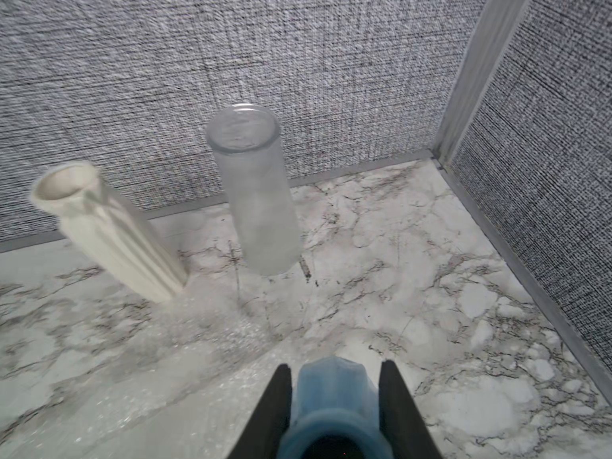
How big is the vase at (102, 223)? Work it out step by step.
Physical span ≈ 19.0 cm
Opposite edges: (48, 171), (176, 294)
Span in pixels = √((176 − 48)² + (294 − 171)²) = 178 px
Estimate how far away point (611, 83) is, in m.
0.303
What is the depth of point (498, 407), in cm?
30.3
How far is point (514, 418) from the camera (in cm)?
29.8
